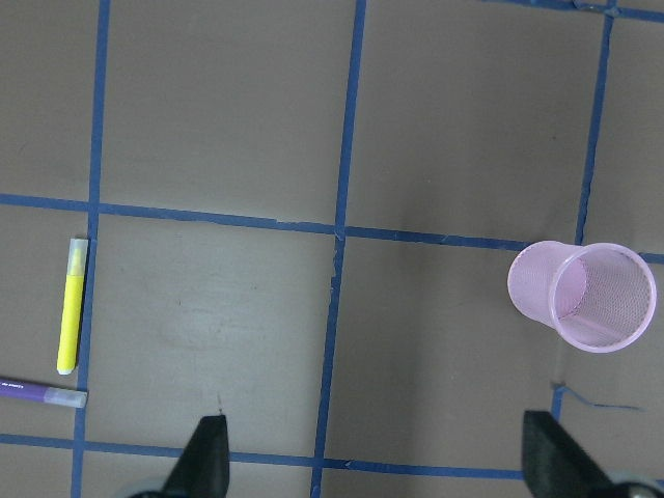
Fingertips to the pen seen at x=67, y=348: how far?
approximately 16 inches
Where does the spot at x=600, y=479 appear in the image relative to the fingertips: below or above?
below
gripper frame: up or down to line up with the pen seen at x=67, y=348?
down
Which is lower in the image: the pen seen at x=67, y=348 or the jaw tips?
the jaw tips
